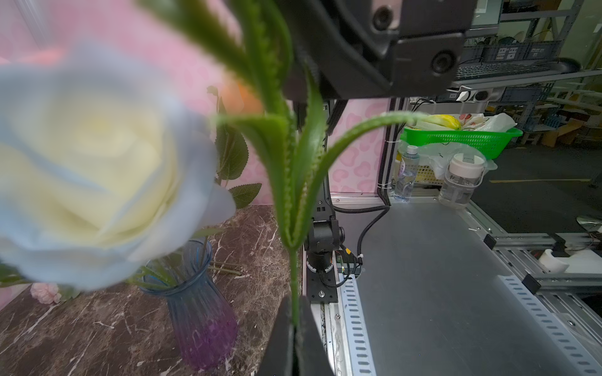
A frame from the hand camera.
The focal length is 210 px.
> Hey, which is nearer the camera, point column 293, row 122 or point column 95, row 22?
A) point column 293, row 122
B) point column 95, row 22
A
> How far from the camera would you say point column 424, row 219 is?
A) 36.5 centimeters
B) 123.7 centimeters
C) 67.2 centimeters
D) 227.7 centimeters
C
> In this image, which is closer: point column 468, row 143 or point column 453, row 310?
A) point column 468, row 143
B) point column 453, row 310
B
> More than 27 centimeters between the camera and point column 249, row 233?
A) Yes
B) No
A
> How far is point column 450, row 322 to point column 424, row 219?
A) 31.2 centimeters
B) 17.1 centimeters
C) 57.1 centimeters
A
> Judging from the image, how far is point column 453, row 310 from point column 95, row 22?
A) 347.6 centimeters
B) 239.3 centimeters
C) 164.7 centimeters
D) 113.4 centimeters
D
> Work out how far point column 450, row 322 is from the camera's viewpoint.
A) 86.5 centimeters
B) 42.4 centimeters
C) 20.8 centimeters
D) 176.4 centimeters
B
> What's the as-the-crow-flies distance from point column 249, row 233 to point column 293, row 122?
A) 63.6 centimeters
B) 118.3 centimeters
A
